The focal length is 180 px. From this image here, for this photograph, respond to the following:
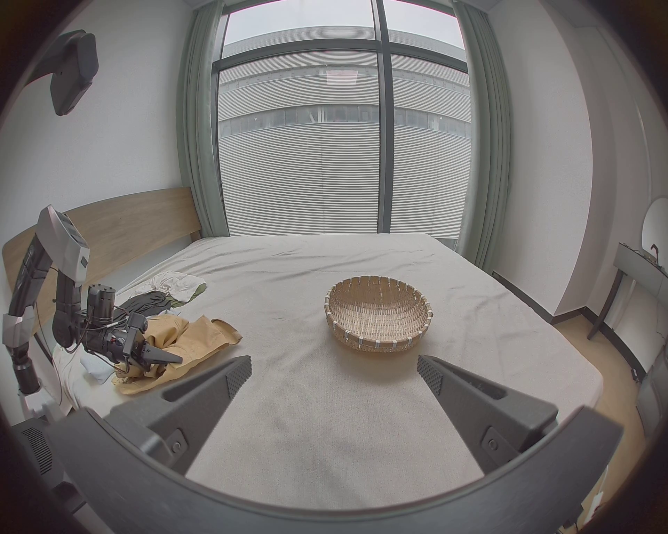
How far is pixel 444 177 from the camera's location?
121.1cm

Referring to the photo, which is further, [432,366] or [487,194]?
[487,194]

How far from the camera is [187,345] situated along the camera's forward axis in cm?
29.3

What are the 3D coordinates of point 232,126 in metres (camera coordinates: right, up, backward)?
(-0.853, 1.187, -1.156)

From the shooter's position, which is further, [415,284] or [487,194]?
[487,194]

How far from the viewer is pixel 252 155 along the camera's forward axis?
49.44 inches

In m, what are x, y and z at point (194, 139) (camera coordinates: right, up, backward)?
(-1.109, 1.015, -1.018)

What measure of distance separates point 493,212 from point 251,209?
2027mm

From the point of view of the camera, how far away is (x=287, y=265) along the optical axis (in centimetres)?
84.4

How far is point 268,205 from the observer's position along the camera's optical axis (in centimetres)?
142.1

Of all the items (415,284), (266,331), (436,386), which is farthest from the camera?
(415,284)

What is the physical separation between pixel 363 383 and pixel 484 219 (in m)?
1.61

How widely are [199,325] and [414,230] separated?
1505mm

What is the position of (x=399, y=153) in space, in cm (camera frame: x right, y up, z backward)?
(49.3, 85.6, -117.3)

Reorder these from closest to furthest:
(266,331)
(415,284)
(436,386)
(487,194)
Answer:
(436,386) < (266,331) < (415,284) < (487,194)

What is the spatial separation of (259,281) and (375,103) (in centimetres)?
154.9

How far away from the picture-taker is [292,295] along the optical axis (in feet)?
2.01

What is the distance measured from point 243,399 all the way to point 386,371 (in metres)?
0.29

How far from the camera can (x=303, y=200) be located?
55.51 inches

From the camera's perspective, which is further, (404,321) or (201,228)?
(201,228)

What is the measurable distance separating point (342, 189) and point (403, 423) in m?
1.46

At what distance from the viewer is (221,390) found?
6.3 centimetres

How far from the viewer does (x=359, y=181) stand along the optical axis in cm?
136.2
